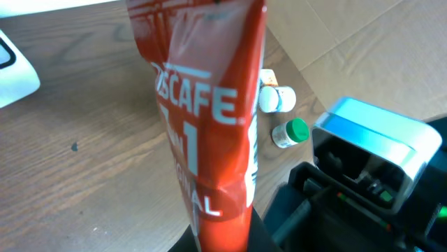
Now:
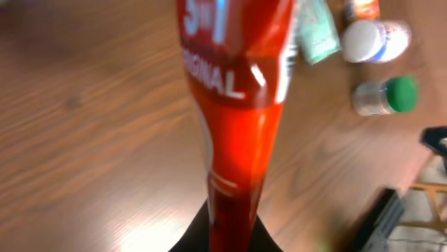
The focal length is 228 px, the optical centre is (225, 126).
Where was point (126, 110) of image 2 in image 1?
[109, 151]
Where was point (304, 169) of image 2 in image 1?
hidden
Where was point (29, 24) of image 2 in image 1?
[50, 102]
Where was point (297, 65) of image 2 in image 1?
hidden
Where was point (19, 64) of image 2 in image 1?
[42, 125]
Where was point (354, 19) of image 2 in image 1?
[263, 85]
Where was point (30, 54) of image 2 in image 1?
[49, 119]
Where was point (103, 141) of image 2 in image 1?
[93, 172]
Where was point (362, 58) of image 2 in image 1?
[271, 110]
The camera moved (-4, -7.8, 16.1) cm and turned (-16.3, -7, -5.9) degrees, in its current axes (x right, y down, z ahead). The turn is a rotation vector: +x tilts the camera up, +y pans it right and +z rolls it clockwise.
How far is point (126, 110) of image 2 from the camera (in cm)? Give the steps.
Same point in image 1: (109, 151)
Lens distortion: small
With the camera's turn undone = (109, 151) rotated by (16.3, 7, 5.9) degrees = (142, 76)
Parallax in y = 76 − 110 = -34 px
Pixels from centre = 76 − 126 = -50 px
Depth = (focal length × move down − pixels from centre × move ahead) ÷ parallax = (228 × (-7.8) − (-50) × 16.1) ÷ (-34) = (-1778.4 − (-805)) ÷ (-34) = -973.4 ÷ (-34) = 28.6 cm
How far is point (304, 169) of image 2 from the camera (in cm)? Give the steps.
Same point in image 1: hidden, so can't triangulate
Depth by eye ≈ 40.1 cm
